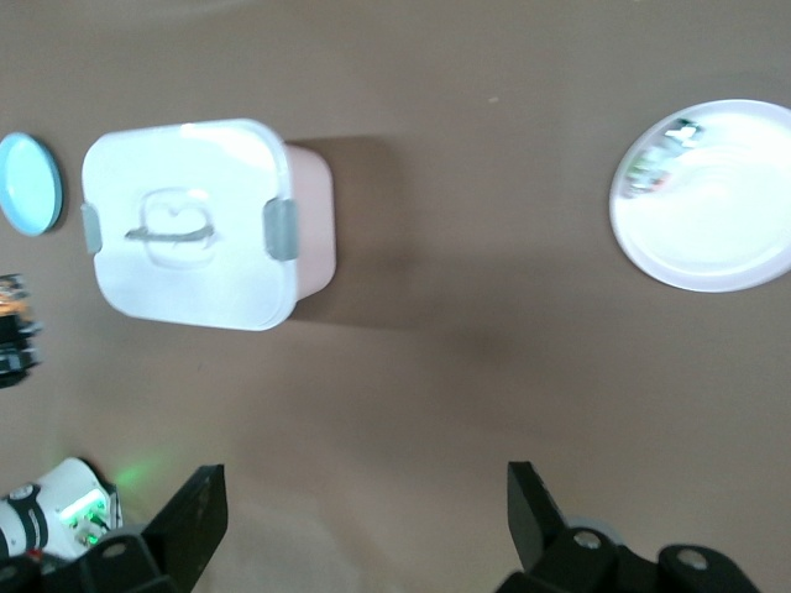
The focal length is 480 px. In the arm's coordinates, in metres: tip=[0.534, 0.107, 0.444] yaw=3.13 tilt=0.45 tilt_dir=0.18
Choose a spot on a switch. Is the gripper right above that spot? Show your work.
Switch: at (11, 325)
Going straight down, the gripper lands at: (550, 280)
Offset right in the picture ~ -0.294 m
Offset up in the picture ~ 0.012 m (measured parallel to the ground, though from here the point appears below the landing spot)
Picture right, in the arm's axes = (cos(yaw), sin(yaw)) = (cos(3.13), sin(3.13)) = (-1.000, 0.012)
Picture up, in the arm's axes = (-sin(yaw), cos(yaw)) = (-0.012, -1.000)
Move = offset right * picture right + offset up * picture up = -0.294 * (-1.000, 0.012) + 0.012 * (-0.012, -1.000) = (0.294, -0.016) m
Target = tip + move = (0.534, 0.107) + (0.294, -0.016) = (0.828, 0.091) m
Distance to move = sqrt(0.294**2 + (-0.016)**2) = 0.294 m
Lined up (within 0.02 m)? 0.294 >= 0.02, so no
